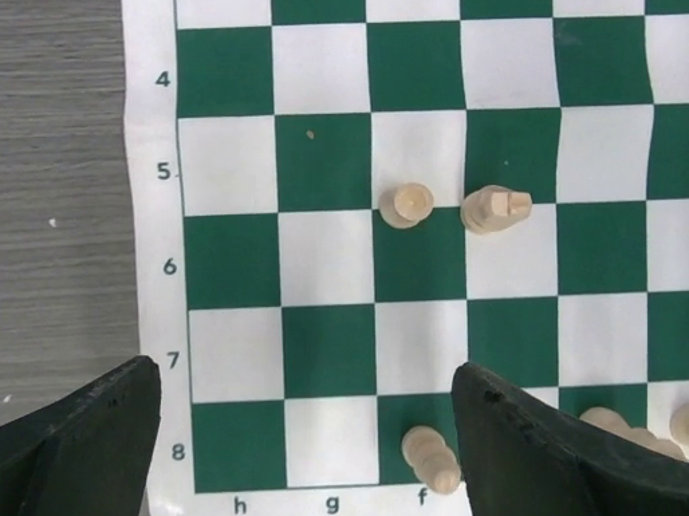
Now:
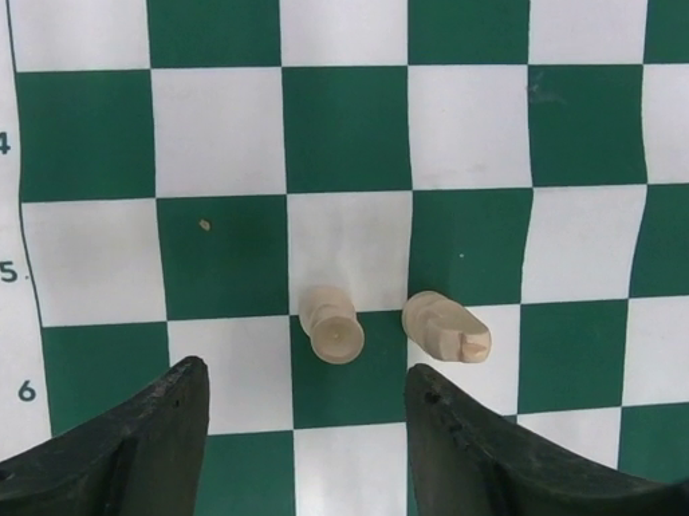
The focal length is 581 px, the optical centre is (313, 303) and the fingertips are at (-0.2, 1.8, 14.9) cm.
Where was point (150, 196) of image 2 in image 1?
[270, 113]
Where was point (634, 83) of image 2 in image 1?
[638, 29]
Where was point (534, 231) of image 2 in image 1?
[563, 143]
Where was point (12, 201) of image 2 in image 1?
[171, 117]
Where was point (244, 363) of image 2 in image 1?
[336, 249]
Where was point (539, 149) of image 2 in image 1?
[564, 79]
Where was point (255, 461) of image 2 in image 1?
[342, 330]
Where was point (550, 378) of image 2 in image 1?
[584, 266]
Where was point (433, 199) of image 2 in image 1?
[482, 116]
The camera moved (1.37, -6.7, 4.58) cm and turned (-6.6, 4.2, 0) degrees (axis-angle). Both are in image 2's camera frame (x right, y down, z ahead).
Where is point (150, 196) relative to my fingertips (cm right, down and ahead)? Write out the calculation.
Same point in image 1: (270, 113)
Lens distortion: small
Without the rotation = (270, 113) rotated by (6.6, -4.2, 0) degrees = (224, 34)
Parallax in y = 34 - 196 = -162 px
Pixels from centre = 34 - 303 = -269 px
Depth = (focal length * move down - pixels from centre * move ahead) / parallax = (581 * (-6.7) - (-269) * 4.58) / (-162) = (-3892.7 - (-1232.02)) / (-162) = -2660.68 / (-162) = 16.4 cm
Right of the camera = (x - centre x) * depth / focal length = (150 - 313) * 16.4 / 581 = -4.6 cm
Down from the camera = (y - centre y) * depth / focal length = (196 - 303) * 16.4 / 581 = -3.0 cm
Offset = (right, down, depth) - fingertips = (-4.6, -3.0, 16.4) - (-0.2, 1.8, 14.9) = (-4.4, -4.8, 1.5) cm
Would closing now pinch that exact spot? no
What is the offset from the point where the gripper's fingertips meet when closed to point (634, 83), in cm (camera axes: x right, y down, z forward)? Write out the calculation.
Same point in image 1: (638, 29)
Lens distortion: small
Without the rotation = (638, 29) rotated by (6.6, -4.2, 0) degrees = (602, -45)
Parallax in y = -45 - 83 = -128 px
Pixels from centre = -45 - 303 = -348 px
Depth = (focal length * move down - pixels from centre * move ahead) / parallax = (581 * (-6.7) - (-348) * 4.58) / (-128) = (-3892.7 - (-1593.84)) / (-128) = -2298.86 / (-128) = 18.0 cm
Right of the camera ≈ 10.1 cm
Down from the camera ≈ -6.9 cm
Offset = (right, down, depth) - fingertips = (10.1, -6.9, 18.0) - (-0.2, 1.8, 14.9) = (10.3, -8.7, 3.1) cm
Would closing now pinch that exact spot? no
